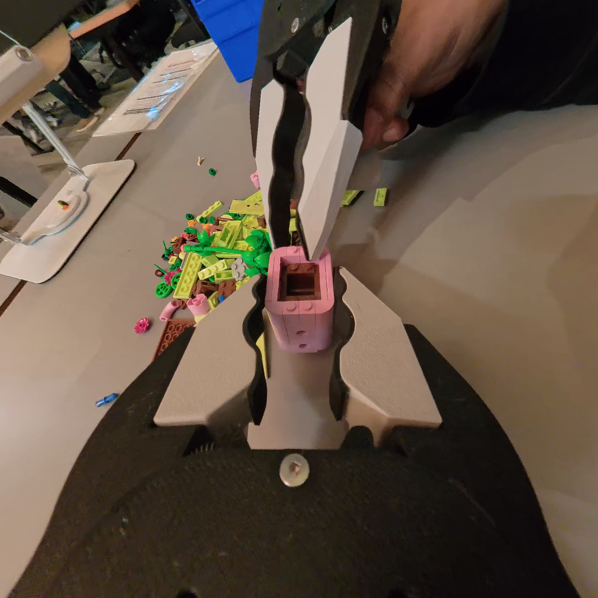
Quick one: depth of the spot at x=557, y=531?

That's 10.3 centimetres.

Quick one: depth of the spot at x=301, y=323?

That's 12.9 centimetres.

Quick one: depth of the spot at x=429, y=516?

That's 4.4 centimetres.

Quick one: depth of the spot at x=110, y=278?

That's 28.1 centimetres.

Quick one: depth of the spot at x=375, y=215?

That's 20.1 centimetres.

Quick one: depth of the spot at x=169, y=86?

That's 50.3 centimetres.

